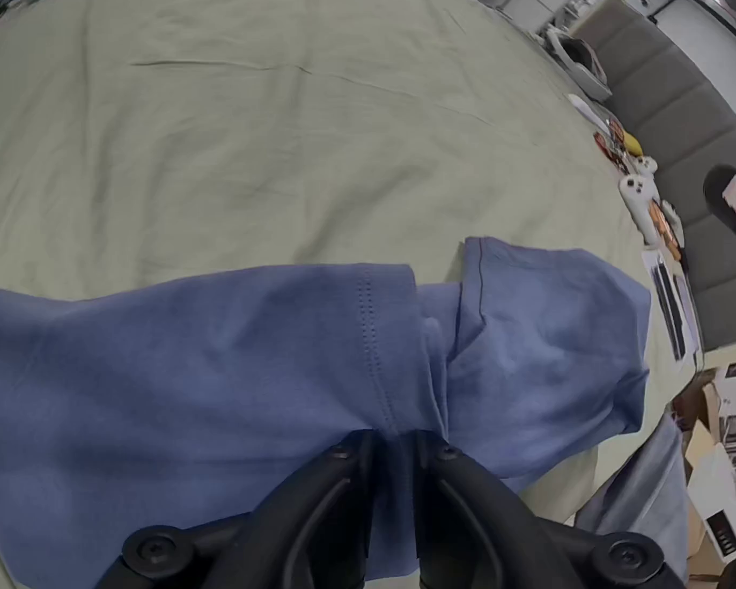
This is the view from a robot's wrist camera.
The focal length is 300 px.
With the spot at pixel 257,181 set to zero depth, the spot at pixel 502,108 sits at 14cm.
Measured from the camera, the farther of the spot at pixel 228,315 and the spot at pixel 360,104 is the spot at pixel 360,104.
Of the spot at pixel 299,89 and the spot at pixel 141,308, nearest the camera position is the spot at pixel 141,308.
